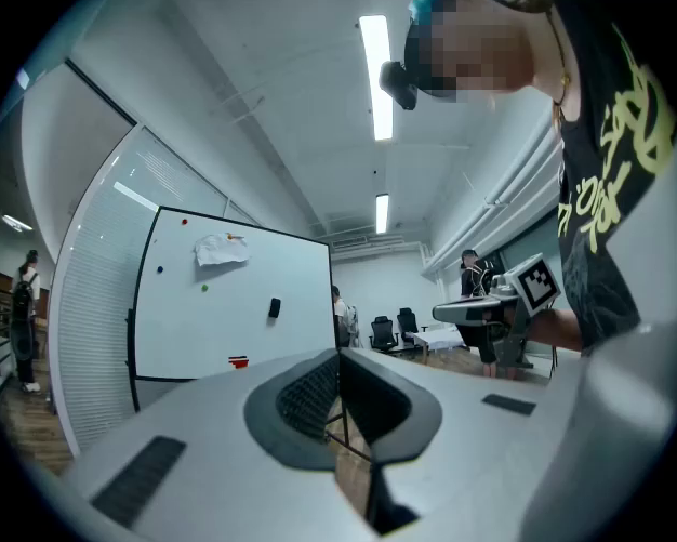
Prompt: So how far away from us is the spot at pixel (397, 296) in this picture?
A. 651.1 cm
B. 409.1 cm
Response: B.

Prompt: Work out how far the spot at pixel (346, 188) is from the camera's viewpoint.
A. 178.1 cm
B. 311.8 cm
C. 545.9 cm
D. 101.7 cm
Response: B.

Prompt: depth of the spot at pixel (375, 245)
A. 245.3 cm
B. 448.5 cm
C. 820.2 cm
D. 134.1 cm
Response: B.

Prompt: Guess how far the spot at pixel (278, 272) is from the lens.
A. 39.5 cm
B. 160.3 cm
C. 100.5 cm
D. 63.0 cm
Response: C.

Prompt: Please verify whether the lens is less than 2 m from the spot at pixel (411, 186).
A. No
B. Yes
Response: A.

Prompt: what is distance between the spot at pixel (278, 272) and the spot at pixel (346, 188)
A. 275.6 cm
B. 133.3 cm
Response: A.

